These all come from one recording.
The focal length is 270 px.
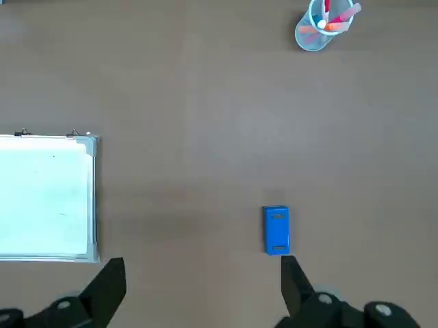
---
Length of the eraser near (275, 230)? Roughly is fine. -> Roughly 0.11 meters
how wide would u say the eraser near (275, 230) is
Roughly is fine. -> Roughly 0.06 meters
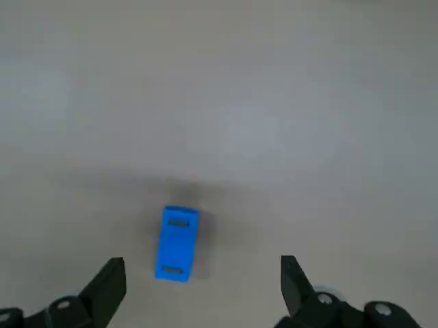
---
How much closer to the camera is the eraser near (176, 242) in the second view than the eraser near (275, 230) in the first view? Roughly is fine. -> 0.20 meters
